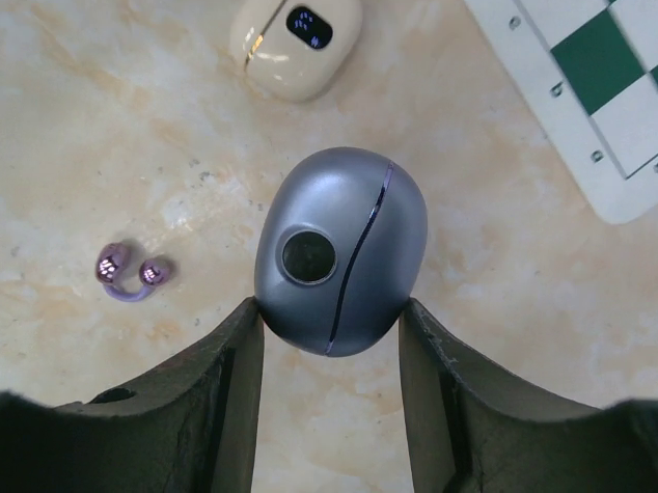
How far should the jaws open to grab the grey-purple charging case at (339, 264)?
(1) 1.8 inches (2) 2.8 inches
(1) 1.8 inches
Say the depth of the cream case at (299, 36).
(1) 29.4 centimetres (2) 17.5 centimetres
(2) 17.5 centimetres
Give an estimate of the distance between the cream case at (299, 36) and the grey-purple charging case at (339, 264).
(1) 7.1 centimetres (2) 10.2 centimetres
(2) 10.2 centimetres
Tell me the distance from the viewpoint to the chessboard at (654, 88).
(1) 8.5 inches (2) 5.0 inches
(1) 8.5 inches
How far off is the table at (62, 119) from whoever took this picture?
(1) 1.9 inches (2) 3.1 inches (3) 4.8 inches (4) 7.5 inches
(4) 7.5 inches
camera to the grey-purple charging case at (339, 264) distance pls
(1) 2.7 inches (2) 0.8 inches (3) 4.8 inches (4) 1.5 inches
(3) 4.8 inches
